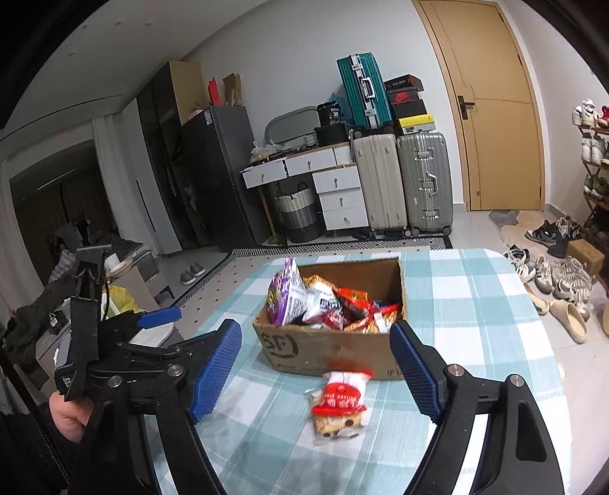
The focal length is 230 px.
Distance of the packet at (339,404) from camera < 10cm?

No

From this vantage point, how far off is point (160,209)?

267.0cm

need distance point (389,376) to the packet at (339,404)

8.8cm

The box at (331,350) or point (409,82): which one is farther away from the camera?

Point (409,82)

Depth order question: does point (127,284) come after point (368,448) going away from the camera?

Yes

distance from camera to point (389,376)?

29.3cm

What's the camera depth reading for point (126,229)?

261.3cm

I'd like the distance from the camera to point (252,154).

213.0cm

